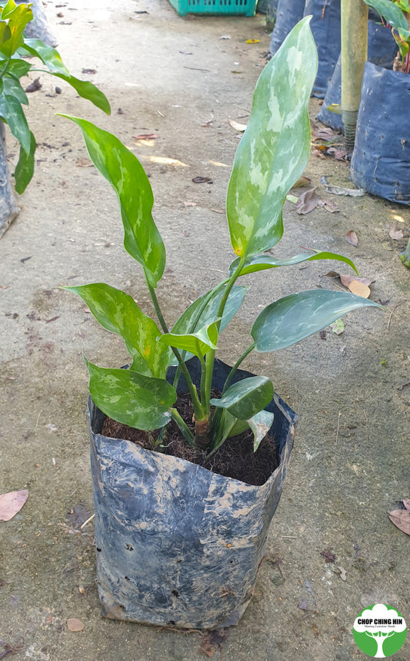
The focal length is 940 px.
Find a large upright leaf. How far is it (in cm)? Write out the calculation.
Pixel: (272, 144)
Opposite edges: (242, 255), (307, 17)
Apparent size = √((307 - 242)² + (255 - 17)²) = 247 px
Physical size ≈ 19.9 cm
Distance = focal length · physical size / apparent size = 940 · 19.9 / 247 = 75.7 cm
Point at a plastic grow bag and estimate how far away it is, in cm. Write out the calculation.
Pixel: (178, 528)
Opposite edges: (151, 622), (227, 366)
Apparent size = √((227 - 151)² + (622 - 366)²) = 267 px
Physical size ≈ 23.8 cm
Distance = focal length · physical size / apparent size = 940 · 23.8 / 267 = 83.8 cm
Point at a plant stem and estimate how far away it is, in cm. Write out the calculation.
Pixel: (213, 352)
Opposite edges: (208, 417), (244, 255)
Apparent size = √((244 - 208)² + (417 - 255)²) = 166 px
Physical size ≈ 14.5 cm
Distance = focal length · physical size / apparent size = 940 · 14.5 / 166 = 82.1 cm
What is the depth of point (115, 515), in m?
0.84
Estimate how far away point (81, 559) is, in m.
0.99
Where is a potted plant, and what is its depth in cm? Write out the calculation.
Pixel: (177, 451)
Opposite edges: (158, 622), (301, 21)
Apparent size = √((301 - 158)² + (622 - 21)²) = 618 px
Physical size ≈ 53.3 cm
Distance = focal length · physical size / apparent size = 940 · 53.3 / 618 = 81.1 cm
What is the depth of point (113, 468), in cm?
81.7
